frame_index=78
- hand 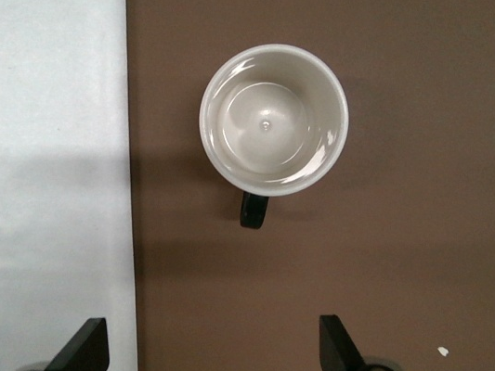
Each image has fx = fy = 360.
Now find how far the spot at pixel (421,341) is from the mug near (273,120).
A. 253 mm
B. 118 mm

A

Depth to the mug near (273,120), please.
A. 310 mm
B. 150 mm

A

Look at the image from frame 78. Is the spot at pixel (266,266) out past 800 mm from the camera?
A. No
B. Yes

A

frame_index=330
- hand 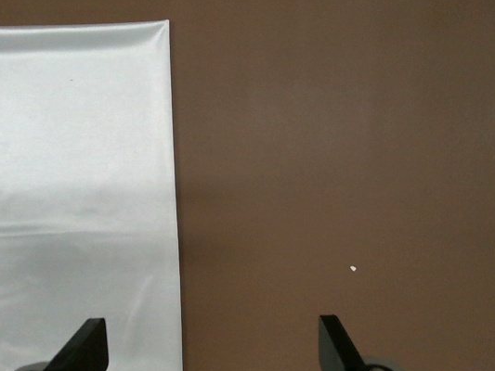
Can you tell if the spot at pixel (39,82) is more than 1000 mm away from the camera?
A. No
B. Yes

A

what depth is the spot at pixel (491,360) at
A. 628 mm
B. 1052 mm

A

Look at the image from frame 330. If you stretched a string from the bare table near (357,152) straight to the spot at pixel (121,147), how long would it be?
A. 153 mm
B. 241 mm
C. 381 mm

C

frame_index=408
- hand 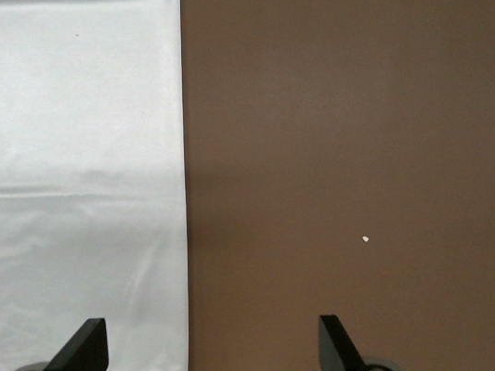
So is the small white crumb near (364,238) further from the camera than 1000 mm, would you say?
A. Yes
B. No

B

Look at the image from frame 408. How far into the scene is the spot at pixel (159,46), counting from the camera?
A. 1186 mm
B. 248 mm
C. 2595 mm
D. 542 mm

D

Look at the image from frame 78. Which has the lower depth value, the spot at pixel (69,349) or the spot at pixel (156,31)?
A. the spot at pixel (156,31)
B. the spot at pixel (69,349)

B

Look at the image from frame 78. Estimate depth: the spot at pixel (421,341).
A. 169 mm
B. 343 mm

B

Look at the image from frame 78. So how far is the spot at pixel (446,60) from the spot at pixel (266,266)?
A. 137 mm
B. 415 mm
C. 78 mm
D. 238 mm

D

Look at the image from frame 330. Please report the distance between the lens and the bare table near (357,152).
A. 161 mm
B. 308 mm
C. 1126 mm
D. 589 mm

D

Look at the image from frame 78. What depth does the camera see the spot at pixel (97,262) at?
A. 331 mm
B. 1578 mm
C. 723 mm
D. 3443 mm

A

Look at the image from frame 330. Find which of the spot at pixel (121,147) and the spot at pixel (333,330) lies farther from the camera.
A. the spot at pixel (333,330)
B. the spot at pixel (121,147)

B

